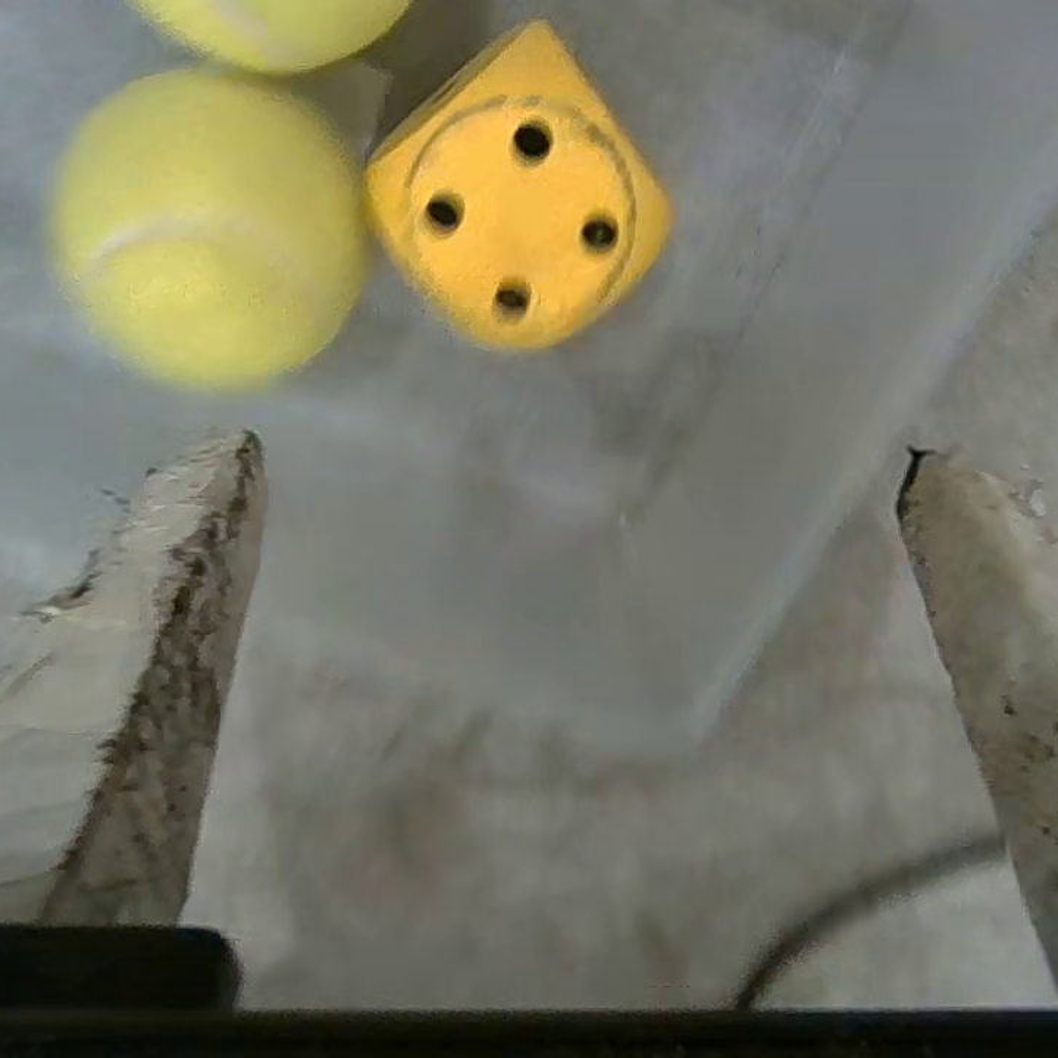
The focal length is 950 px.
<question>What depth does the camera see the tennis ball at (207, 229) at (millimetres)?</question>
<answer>Around 190 millimetres.</answer>
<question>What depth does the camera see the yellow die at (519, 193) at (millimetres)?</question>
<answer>Around 189 millimetres.</answer>
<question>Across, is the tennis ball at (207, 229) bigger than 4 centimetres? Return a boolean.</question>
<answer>true</answer>
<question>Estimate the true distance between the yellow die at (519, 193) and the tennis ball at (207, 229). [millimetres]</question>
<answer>My estimate is 63 millimetres.</answer>
